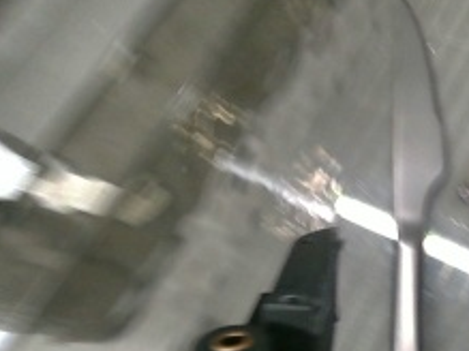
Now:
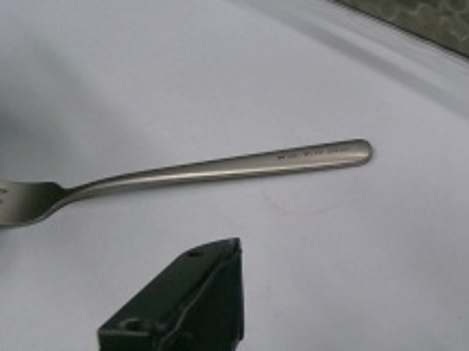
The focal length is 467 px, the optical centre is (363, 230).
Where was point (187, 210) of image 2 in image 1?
out of view
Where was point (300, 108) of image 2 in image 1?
out of view
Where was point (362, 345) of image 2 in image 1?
out of view
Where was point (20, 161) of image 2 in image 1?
out of view
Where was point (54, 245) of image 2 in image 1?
out of view
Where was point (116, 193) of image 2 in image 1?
out of view
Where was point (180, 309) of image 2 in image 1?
on the gripper
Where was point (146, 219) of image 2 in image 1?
out of view
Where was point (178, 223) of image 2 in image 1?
out of view
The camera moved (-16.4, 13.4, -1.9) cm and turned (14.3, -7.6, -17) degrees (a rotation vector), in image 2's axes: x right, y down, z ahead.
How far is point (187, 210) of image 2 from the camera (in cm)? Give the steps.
Same point in image 1: out of view, so can't triangulate
Depth by eye ~ 18.4 cm
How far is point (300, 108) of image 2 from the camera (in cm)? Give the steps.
Same point in image 1: out of view, so can't triangulate
Depth by eye ~ 21.3 cm
